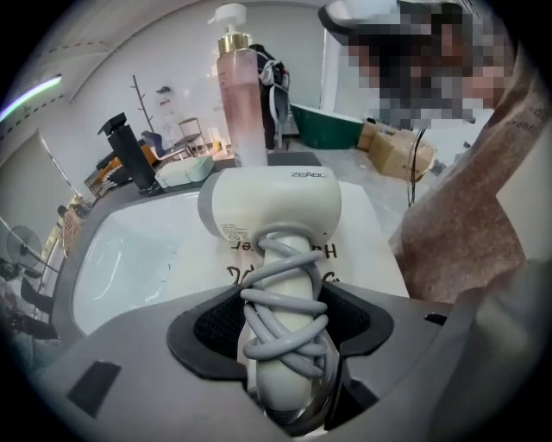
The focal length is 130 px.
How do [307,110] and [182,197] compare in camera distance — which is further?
[307,110]

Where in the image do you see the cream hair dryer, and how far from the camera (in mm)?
(269, 204), 105 mm

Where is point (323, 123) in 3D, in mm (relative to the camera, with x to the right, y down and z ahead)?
(632, -1437, 1629)

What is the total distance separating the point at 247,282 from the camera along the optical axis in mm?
95

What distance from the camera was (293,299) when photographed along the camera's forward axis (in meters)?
0.083

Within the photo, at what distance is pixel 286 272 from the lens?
97 mm

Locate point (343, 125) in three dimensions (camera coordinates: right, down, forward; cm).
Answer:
(96.8, -146.2, 165.5)

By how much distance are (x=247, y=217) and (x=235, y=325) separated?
0.288ft

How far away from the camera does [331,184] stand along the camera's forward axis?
10.8cm

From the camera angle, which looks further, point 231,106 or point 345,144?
point 345,144

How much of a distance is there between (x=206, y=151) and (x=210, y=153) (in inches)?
5.04

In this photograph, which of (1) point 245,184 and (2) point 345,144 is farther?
(2) point 345,144

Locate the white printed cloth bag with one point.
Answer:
(372, 246)

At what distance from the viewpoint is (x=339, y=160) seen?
1783mm

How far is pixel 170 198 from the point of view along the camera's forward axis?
219mm

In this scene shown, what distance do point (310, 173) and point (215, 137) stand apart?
2.750 m

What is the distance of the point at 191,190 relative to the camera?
22.3 cm

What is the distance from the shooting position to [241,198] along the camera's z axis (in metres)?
0.106

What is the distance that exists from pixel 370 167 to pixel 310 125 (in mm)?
1110
